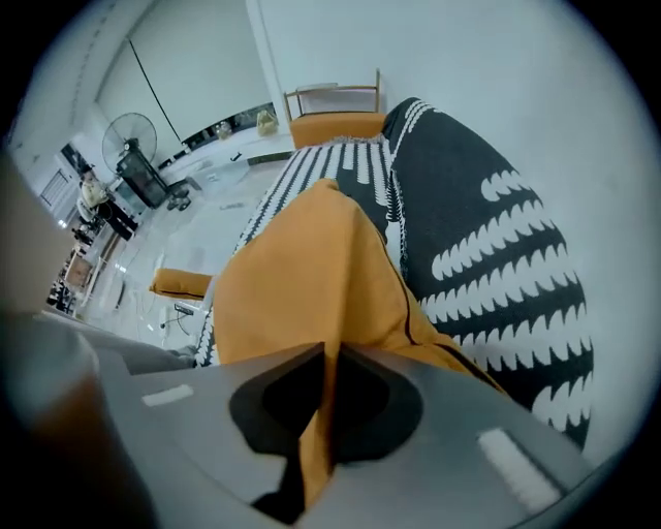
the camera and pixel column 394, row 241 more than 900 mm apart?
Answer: No
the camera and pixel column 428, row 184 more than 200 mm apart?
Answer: Yes
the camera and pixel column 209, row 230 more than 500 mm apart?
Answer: Yes
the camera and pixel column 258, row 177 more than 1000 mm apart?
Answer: Yes
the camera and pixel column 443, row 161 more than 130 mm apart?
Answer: Yes
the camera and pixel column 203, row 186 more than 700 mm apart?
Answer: Yes
